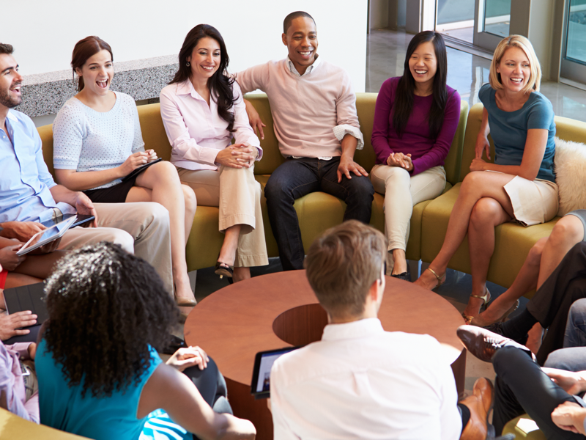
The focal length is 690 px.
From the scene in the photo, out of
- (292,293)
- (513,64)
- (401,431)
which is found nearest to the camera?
(401,431)

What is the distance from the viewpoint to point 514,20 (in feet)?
24.3

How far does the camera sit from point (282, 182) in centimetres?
355

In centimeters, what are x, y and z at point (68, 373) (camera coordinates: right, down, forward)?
(-51, 35, 158)

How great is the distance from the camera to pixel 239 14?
18.4 ft

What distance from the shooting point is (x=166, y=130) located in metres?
3.68

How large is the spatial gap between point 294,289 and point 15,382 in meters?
1.15

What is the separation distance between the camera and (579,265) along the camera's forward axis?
266cm

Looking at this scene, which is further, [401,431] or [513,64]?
[513,64]

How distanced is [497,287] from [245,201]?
1409 millimetres

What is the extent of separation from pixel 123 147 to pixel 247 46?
8.26 ft

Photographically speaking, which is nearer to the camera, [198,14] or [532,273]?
[532,273]

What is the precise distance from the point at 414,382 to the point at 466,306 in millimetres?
2071

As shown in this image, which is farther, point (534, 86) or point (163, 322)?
point (534, 86)

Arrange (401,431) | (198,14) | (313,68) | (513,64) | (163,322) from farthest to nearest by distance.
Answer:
(198,14) → (313,68) → (513,64) → (163,322) → (401,431)

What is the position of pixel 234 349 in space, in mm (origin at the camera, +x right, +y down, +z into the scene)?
(-197, 434, 2329)

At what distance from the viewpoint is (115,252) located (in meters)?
1.62

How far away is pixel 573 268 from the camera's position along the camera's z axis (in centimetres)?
266

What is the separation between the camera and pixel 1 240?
2885 mm

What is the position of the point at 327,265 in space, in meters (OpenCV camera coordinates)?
(0.07, 0.09, 1.42)

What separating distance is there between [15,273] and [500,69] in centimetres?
237

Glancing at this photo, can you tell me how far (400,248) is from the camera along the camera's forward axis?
336 centimetres

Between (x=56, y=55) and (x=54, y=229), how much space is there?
90.7 inches
